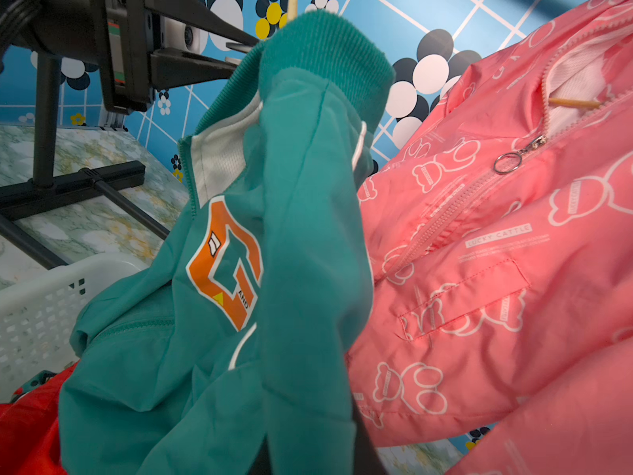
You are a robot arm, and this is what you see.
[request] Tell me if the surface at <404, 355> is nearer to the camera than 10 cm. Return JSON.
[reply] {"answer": false}
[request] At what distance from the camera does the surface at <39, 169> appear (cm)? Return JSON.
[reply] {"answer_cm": 38.3}
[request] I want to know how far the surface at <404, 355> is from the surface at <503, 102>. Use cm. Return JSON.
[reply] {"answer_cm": 24.5}
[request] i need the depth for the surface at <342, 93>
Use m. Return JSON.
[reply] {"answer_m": 0.100}
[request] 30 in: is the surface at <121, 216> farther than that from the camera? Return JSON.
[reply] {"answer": false}
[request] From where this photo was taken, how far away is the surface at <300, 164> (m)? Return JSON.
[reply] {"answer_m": 0.075}
